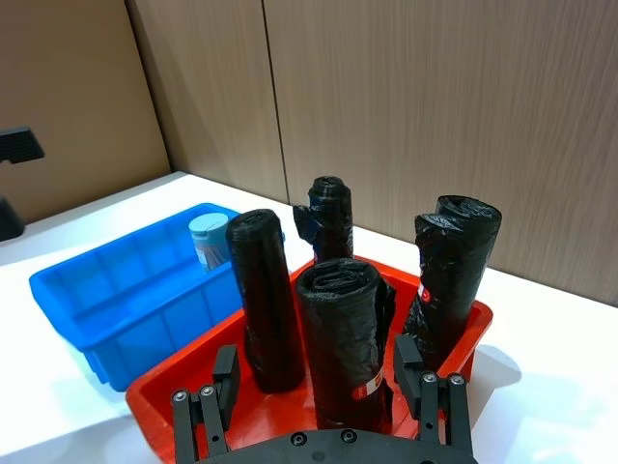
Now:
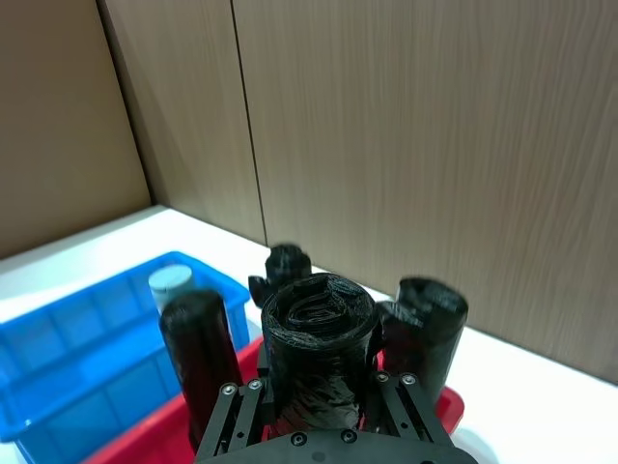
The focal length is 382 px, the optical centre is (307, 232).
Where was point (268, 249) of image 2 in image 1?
[291, 207]
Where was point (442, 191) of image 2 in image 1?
[466, 136]
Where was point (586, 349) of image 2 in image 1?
[599, 278]
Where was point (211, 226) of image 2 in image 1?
[233, 188]
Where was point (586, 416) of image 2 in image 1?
[598, 334]
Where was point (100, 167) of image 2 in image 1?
[123, 133]
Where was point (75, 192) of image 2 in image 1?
[100, 157]
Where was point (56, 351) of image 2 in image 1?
[104, 292]
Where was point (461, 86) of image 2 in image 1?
[487, 30]
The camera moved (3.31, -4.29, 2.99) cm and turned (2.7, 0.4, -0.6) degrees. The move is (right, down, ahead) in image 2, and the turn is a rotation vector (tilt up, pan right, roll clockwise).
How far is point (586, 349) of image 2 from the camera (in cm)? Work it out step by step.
Match in image 1: (599, 278)
Lens distortion: small
Corrected for the turn = (599, 278) rotated by (-2.7, -0.4, 0.6) degrees = (596, 299)
Parallax in y = 299 - 349 = -50 px
Pixels from centre = 299 - 232 = 67 px
Depth = (focal length * move down - pixels from centre * move ahead) / parallax = (382 * (-4.29) - 67 * 2.99) / (-50) = (-1638.78 - 200.33) / (-50) = -1839.11 / (-50) = 36.8 cm
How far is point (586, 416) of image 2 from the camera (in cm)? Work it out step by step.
Match in image 1: (598, 334)
Lens distortion: small
Corrected for the turn = (598, 334) rotated by (-2.7, -0.4, 0.6) degrees = (597, 356)
Parallax in y = 356 - 416 = -60 px
Pixels from centre = 356 - 232 = 124 px
Depth = (focal length * move down - pixels from centre * move ahead) / parallax = (382 * (-4.29) - 124 * 2.99) / (-60) = (-1638.78 - 370.76) / (-60) = -2009.54 / (-60) = 33.5 cm
